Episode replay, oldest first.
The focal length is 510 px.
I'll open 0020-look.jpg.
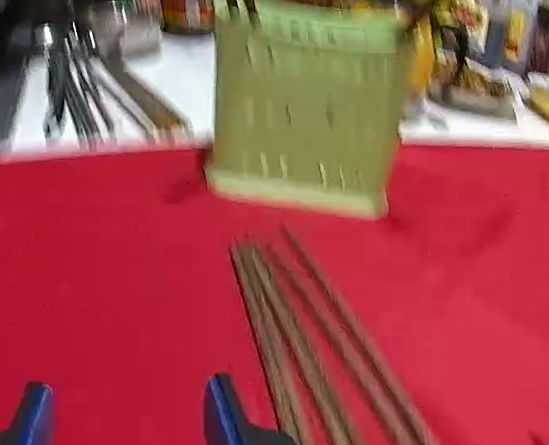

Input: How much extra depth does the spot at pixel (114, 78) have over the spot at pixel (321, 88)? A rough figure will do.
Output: About 240 millimetres.
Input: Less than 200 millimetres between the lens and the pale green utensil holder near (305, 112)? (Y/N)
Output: N.
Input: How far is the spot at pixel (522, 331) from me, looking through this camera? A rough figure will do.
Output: Close to 301 millimetres.
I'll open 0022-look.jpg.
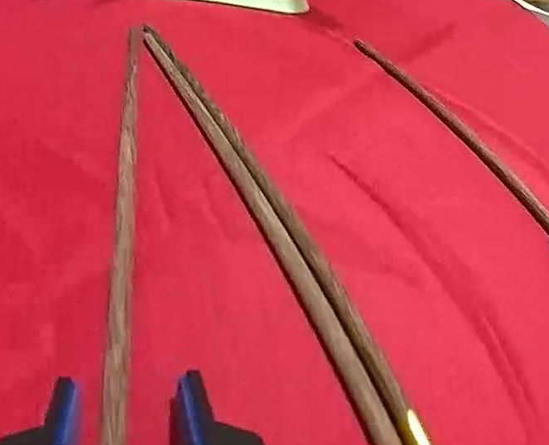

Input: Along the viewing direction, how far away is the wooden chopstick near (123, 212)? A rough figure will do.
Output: It's roughly 167 millimetres from the lens.
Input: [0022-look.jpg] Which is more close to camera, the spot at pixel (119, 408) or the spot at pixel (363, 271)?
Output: That would be the spot at pixel (119, 408).
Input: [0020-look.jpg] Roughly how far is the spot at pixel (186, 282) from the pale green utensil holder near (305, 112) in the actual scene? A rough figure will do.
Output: About 141 millimetres.
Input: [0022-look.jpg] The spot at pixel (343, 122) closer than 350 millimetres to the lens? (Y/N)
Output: Y.
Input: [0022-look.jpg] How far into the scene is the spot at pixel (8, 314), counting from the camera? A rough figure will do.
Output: Looks like 130 millimetres.
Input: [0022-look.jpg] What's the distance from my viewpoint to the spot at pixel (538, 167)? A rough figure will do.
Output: Approximately 272 millimetres.
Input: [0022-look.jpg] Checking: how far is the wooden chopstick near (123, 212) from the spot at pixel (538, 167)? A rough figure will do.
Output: It comes to 236 millimetres.
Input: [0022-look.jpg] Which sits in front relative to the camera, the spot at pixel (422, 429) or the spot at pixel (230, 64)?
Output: It looks like the spot at pixel (422, 429) is nearer.
